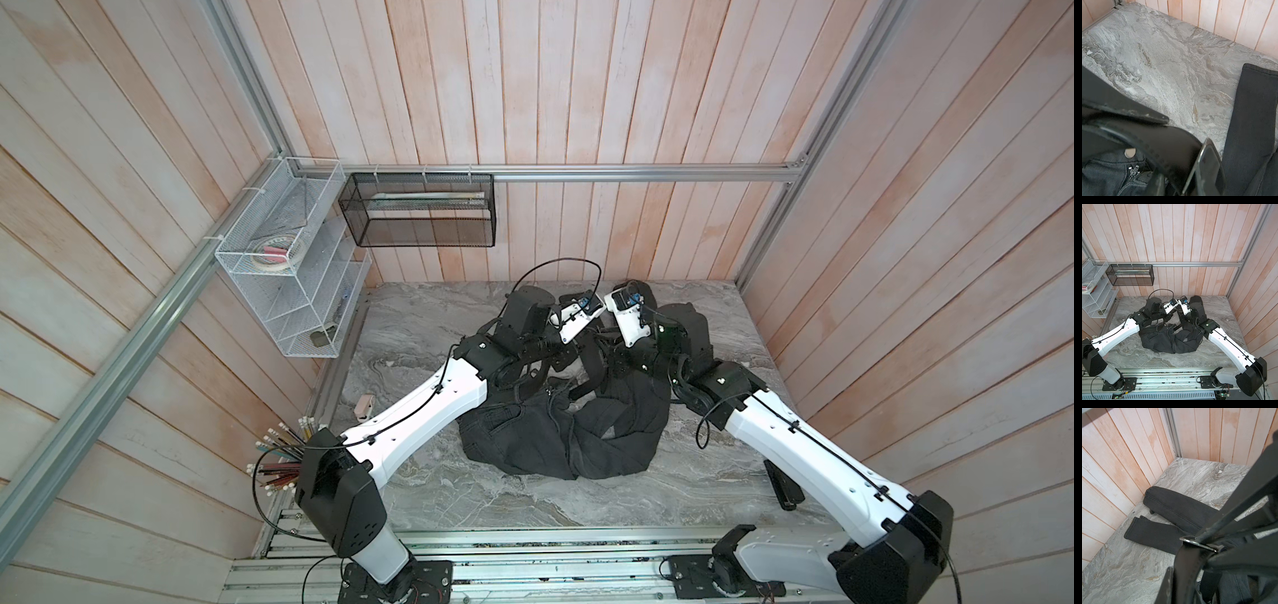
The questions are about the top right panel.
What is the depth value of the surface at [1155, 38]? 59.9 centimeters
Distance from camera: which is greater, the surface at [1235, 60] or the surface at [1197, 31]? The surface at [1197, 31]
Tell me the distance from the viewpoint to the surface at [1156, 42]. 58.6 centimeters
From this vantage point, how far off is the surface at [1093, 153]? 7.8 centimeters
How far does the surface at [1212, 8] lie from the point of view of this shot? 52.6 centimeters
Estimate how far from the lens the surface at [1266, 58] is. 51.3 centimeters
